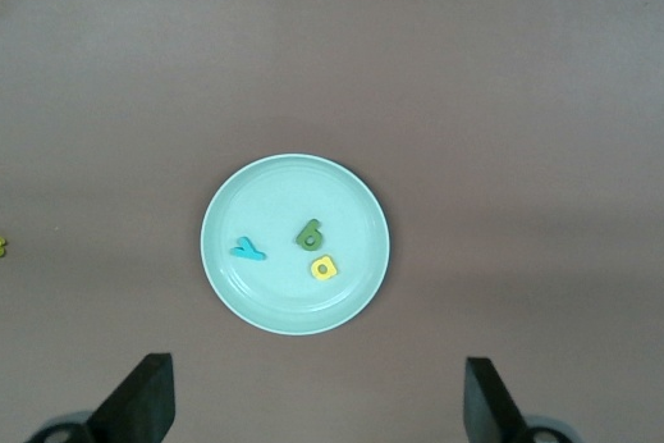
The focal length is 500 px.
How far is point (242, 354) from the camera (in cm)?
57.1
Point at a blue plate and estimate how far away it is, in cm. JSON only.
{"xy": [294, 243], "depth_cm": 54.1}
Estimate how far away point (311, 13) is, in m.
0.502
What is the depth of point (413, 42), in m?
0.507
